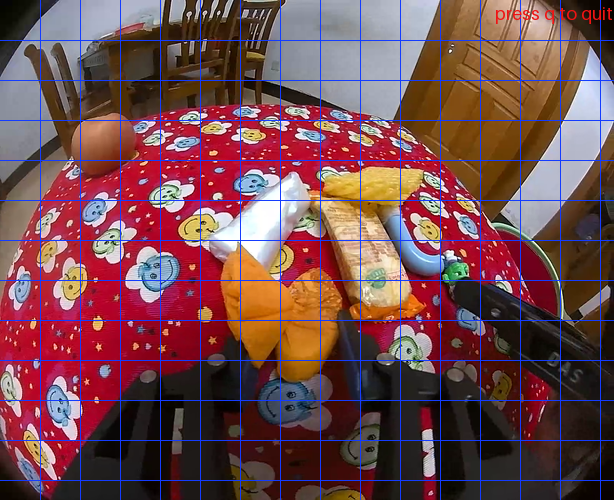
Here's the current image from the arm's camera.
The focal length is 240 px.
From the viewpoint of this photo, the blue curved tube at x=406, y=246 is 16 centimeters away.
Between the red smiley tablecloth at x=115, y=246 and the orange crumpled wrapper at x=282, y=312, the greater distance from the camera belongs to the red smiley tablecloth.
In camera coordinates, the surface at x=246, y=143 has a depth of 22 centimeters.
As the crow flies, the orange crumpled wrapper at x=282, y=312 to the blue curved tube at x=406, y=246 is 10 centimeters.
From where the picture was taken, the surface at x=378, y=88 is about 126 centimeters away.
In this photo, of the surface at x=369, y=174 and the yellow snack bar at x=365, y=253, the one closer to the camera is the yellow snack bar at x=365, y=253.
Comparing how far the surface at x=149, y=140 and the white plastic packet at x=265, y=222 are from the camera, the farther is the surface at x=149, y=140.
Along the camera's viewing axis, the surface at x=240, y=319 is 9 centimeters out.
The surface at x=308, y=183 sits 20 centimeters from the camera.
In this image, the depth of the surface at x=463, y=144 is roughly 128 centimeters.
